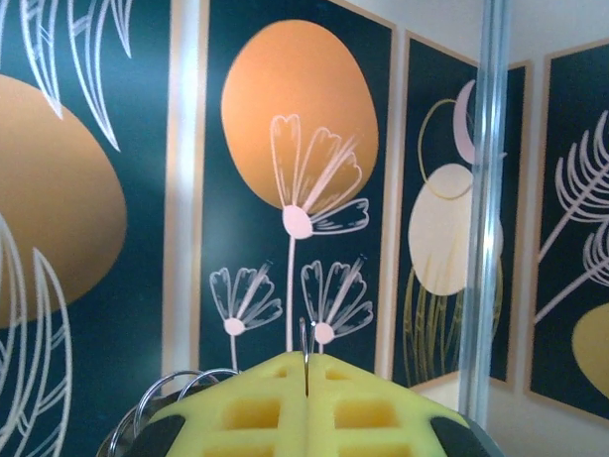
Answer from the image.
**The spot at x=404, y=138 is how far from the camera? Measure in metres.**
0.659

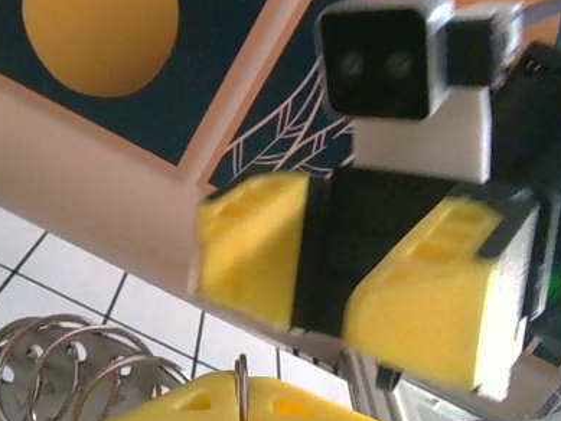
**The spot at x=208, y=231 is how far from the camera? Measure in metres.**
0.173

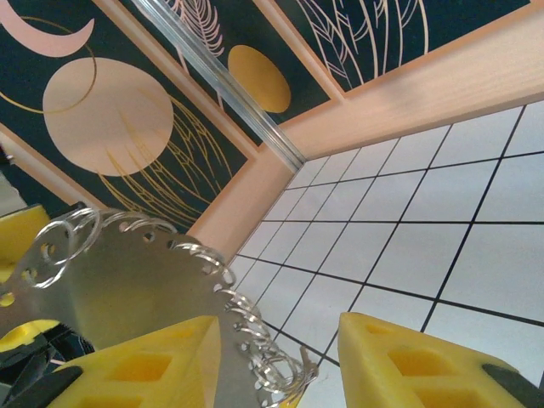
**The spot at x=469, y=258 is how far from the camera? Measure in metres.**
0.339

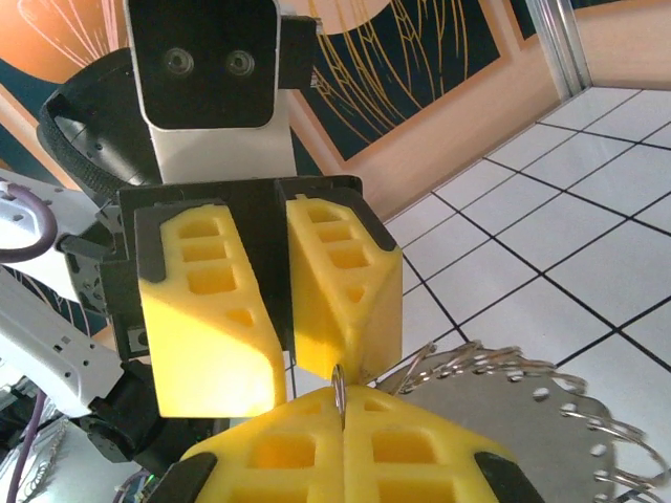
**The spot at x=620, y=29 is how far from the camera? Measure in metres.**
0.574

